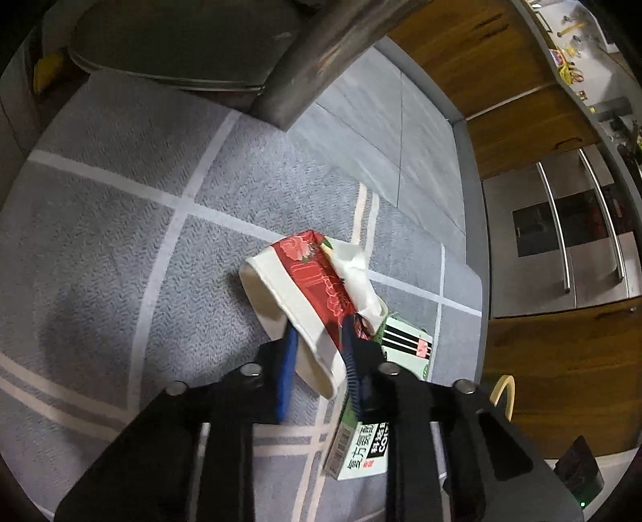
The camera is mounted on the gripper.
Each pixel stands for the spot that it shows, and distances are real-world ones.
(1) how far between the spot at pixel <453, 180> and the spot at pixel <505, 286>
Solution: About 50.1 cm apart.
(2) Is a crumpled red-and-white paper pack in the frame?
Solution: yes
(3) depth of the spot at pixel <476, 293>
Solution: About 29.5 cm from the camera.
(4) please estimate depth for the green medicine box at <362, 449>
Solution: The depth is 13.4 cm.
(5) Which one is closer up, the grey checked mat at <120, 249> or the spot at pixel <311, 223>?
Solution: the grey checked mat at <120, 249>
